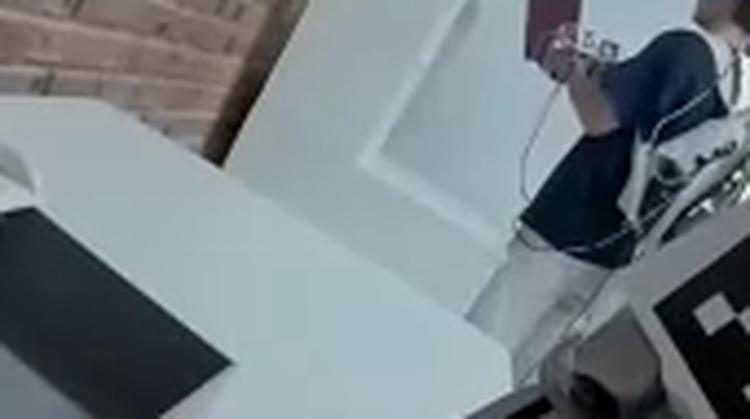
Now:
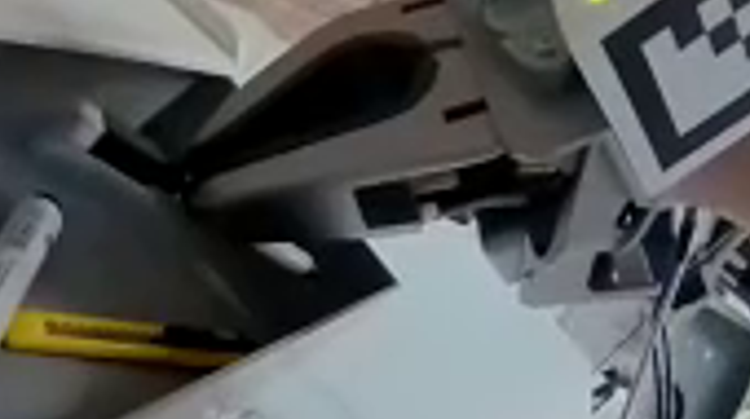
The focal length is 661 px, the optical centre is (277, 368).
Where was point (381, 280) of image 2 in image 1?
[215, 363]
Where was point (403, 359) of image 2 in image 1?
out of view
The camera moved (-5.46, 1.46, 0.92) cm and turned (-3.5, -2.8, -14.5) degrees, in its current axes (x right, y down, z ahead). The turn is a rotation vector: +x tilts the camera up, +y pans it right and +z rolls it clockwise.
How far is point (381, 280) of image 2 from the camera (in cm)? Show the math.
Match in image 1: (215, 363)
Lens distortion: small
Without the rotation = (215, 363) rotated by (3.5, 2.8, 14.5) degrees = (255, 312)
Shift in x = 255 − 381 = -126 px
Pixels from centre = 255 − 277 = -22 px
Depth = (focal length × move right − pixels from centre × move ahead) ÷ shift = (661 × (-5.46) − (-22) × 0.92) ÷ (-126) = (-3609.06 − (-20.24)) ÷ (-126) = -3588.82 ÷ (-126) = 28.5 cm
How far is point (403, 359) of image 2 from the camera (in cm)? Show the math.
Match in image 1: out of view, so can't triangulate
Depth by eye ≈ 38.1 cm
